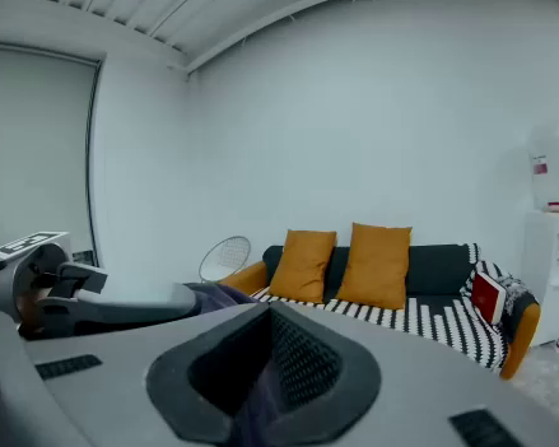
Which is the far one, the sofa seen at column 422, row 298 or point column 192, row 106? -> When the sofa seen at column 422, row 298 and point column 192, row 106 are compared by camera distance, the farther is point column 192, row 106.
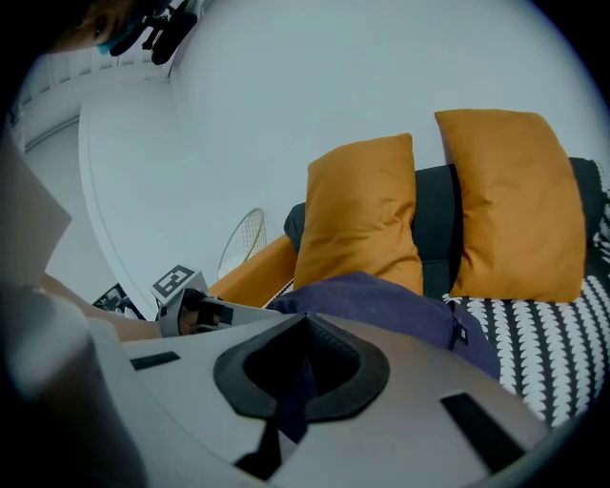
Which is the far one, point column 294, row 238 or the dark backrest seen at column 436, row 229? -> When point column 294, row 238 and the dark backrest seen at column 436, row 229 are compared by camera distance, the farther is point column 294, row 238.
